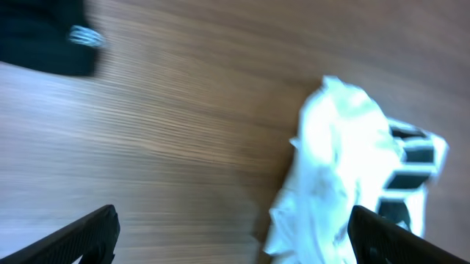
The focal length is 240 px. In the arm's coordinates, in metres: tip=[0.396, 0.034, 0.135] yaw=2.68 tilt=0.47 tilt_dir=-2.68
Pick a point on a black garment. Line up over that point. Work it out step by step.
Black garment: at (38, 21)
Going straight down, the gripper lands at: (189, 154)
Error right in the picture ≈ -0.116 m
Error up in the picture ≈ 0.110 m
Picture right, in the arm's axes = (cos(yaw), sin(yaw)) = (cos(2.68), sin(2.68)) = (-0.895, 0.445)
Picture up, in the arm's axes = (-sin(yaw), cos(yaw)) = (-0.445, -0.895)
Move = error right × picture right + error up × picture up = -0.116 × (-0.895, 0.445) + 0.110 × (-0.445, -0.895) = (0.055, -0.150) m
New position = tip + move = (0.396, 0.034) + (0.055, -0.150) = (0.451, -0.116) m
Length of the move = √(0.055² + (-0.150)²) = 0.160 m
Lined up to begin with (within 0.02 m)? 0.160 ≥ 0.02, so no
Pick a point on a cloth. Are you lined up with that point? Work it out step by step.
Cloth: at (369, 158)
Going straight down, the gripper lands at: (189, 154)
Error right in the picture ≈ 0.161 m
Error up in the picture ≈ 0.001 m
Picture right, in the arm's axes = (cos(yaw), sin(yaw)) = (cos(2.68), sin(2.68)) = (-0.895, 0.445)
Picture up, in the arm's axes = (-sin(yaw), cos(yaw)) = (-0.445, -0.895)
Move = error right × picture right + error up × picture up = 0.161 × (-0.895, 0.445) + 0.001 × (-0.445, -0.895) = (-0.145, 0.071) m
New position = tip + move = (0.396, 0.034) + (-0.145, 0.071) = (0.251, 0.105) m
Length of the move = √((-0.145)² + 0.071²) = 0.161 m
Lined up (within 0.02 m)? 0.161 ≥ 0.02, so no
